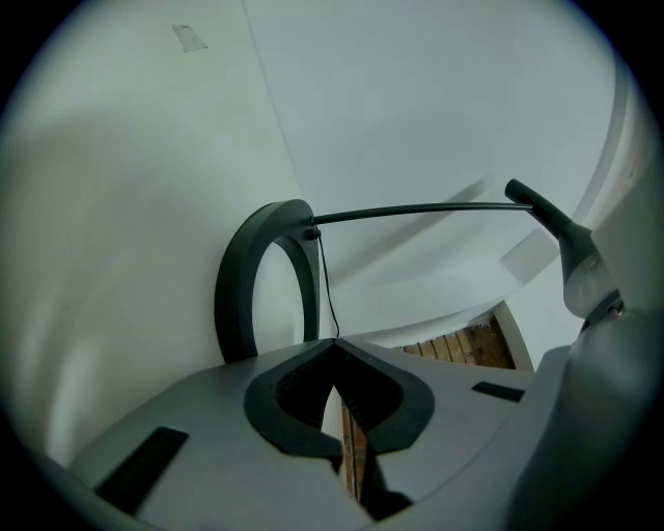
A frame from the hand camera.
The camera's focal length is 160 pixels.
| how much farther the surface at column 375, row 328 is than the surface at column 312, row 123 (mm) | 213 |
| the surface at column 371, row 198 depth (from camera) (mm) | 266 |
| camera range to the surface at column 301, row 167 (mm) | 221 |
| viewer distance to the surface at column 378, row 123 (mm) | 172 |
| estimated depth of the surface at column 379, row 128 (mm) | 177 |
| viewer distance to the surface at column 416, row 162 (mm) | 215 |
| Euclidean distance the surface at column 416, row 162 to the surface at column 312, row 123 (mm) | 175 |
